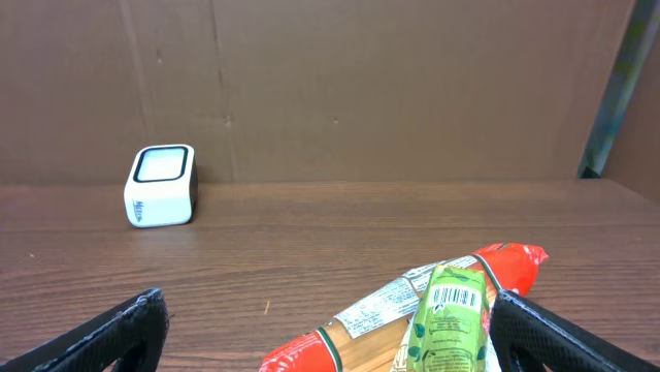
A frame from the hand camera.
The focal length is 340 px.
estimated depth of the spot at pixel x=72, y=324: 12.9 inches
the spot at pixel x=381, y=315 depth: 10.4 inches
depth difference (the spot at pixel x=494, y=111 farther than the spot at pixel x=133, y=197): 4.9 inches
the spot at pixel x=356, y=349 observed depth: 9.4 inches
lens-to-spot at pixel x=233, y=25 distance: 21.2 inches
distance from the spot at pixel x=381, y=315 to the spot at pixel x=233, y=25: 19.4 inches
